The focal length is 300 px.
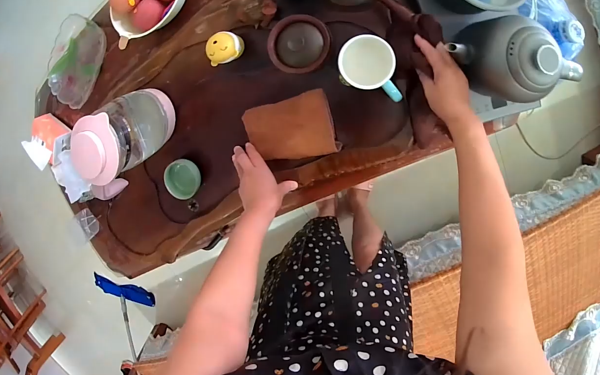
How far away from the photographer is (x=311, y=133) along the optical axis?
1.698 ft

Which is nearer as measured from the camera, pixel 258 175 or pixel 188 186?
pixel 258 175

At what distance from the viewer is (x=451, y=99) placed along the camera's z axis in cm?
37.0

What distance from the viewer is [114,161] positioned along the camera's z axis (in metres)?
0.388

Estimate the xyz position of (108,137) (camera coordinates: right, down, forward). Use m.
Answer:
(-0.285, -0.076, 0.371)

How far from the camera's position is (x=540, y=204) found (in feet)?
2.505

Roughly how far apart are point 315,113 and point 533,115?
2.925 feet

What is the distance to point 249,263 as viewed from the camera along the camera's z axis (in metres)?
0.402

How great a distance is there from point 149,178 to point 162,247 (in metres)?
0.174

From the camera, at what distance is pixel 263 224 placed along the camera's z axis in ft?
1.519

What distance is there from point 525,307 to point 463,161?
20.7 cm

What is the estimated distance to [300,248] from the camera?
0.741 m

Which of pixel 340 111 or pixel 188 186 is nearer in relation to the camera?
pixel 188 186

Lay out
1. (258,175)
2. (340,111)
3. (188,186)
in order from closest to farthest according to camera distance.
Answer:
(258,175), (188,186), (340,111)

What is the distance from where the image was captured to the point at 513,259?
0.255m

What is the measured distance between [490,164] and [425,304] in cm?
56.8

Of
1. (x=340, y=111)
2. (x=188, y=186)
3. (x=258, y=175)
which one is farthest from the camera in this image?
(x=340, y=111)

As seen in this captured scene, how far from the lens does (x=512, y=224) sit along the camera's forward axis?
0.279 metres

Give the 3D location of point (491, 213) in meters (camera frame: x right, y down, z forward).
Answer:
(0.215, 0.027, 0.289)

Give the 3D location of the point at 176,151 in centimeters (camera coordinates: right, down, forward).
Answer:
(-27.1, -8.1, 61.3)

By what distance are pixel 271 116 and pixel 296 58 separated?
5.00 inches

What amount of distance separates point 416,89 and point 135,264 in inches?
32.39

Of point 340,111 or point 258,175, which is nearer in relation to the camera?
point 258,175
